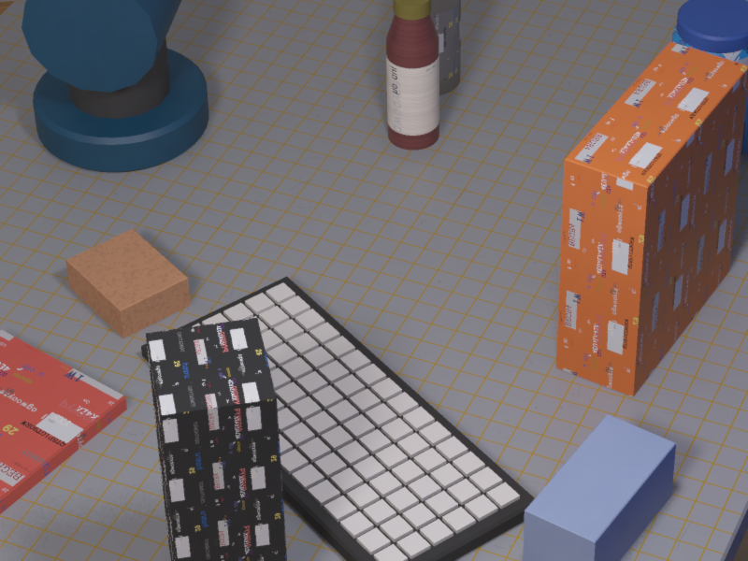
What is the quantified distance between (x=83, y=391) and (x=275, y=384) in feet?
0.452

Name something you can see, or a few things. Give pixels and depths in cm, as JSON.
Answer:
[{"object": "keyboard", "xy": [369, 443], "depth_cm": 164.5}]

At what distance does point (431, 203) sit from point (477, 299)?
0.401 feet

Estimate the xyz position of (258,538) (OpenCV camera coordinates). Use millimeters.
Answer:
(-73, 162, 1493)

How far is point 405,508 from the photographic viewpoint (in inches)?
62.90

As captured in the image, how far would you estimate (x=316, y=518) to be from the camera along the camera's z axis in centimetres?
159.7

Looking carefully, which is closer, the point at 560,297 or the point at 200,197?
the point at 560,297

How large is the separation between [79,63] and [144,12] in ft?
0.257

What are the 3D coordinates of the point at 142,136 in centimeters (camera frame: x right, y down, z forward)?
(-18.5, -11.6, 189.6)

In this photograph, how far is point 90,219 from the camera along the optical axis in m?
1.870

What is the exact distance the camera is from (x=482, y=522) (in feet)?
5.215

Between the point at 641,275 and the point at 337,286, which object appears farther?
the point at 337,286

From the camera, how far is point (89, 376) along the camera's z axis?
1.729m

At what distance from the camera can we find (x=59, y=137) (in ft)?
6.260

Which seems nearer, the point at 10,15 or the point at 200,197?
the point at 200,197

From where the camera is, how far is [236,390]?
4.675ft

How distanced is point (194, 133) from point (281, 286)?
0.212 meters

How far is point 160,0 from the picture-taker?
6.051ft
